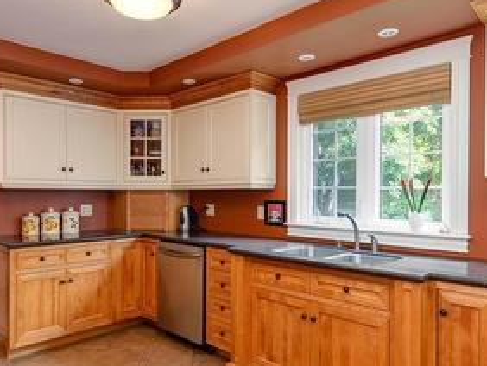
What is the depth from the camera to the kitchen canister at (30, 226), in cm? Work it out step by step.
Edge pixels: (30, 212), (30, 241)
Real size parallel to the image plane ≈ 27.1 cm
Apparent size = 241 - 212 = 29 px
Focal length ≈ 380 px
Depth = focal length × real size / apparent size = 380 × 27.1 / 29 = 355.1 cm
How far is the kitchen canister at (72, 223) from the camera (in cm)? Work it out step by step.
Edge pixels: (70, 206), (70, 239)
Real size parallel to the image plane ≈ 32.5 cm
Apparent size = 239 - 206 = 33 px
Depth = focal length × real size / apparent size = 380 × 32.5 / 33 = 374.2 cm
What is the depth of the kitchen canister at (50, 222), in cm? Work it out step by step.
Edge pixels: (50, 207), (50, 240)
Real size parallel to the image plane ≈ 31.3 cm
Apparent size = 240 - 207 = 33 px
Depth = focal length × real size / apparent size = 380 × 31.3 / 33 = 360.4 cm
